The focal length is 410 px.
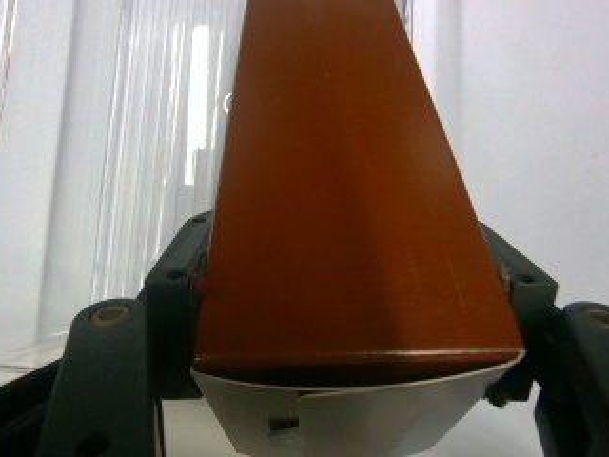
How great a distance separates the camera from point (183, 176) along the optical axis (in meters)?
0.225

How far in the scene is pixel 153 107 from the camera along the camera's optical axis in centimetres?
23.1

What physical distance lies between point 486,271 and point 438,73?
16.8 cm

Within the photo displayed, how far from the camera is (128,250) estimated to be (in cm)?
22.4

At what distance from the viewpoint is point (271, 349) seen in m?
0.069

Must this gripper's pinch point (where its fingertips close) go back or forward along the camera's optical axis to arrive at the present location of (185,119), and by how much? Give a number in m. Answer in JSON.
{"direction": "forward", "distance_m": 0.115}

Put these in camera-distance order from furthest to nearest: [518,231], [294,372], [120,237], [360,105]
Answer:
[120,237], [518,231], [360,105], [294,372]

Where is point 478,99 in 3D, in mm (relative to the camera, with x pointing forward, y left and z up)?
(212, -89, 65)

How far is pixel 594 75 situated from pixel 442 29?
78 mm

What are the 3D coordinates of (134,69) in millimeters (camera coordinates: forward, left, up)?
(235, 98, 92)

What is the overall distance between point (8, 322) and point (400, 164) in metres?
0.240

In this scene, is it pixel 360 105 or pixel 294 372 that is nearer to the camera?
pixel 294 372

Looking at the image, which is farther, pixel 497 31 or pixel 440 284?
pixel 497 31

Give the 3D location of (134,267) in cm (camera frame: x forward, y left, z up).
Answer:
(22.2, 9.3, -2.1)

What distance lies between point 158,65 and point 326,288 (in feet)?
0.684

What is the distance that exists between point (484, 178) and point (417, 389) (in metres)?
0.162

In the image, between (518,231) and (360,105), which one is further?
(518,231)

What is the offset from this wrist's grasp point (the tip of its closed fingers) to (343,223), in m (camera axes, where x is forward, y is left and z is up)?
(-0.030, -0.001, 0.009)

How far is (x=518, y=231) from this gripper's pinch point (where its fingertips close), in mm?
132

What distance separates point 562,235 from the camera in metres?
0.201

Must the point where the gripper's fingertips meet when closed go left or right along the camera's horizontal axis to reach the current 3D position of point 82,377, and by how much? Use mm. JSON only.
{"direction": "left", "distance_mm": 37}

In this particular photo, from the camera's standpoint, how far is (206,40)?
0.232m

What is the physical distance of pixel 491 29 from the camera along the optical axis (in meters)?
0.216

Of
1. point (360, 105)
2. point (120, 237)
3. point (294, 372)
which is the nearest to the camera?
point (294, 372)

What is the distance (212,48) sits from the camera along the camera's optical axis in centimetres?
23.1

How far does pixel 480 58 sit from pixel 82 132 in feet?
0.729

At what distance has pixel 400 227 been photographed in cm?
8.4
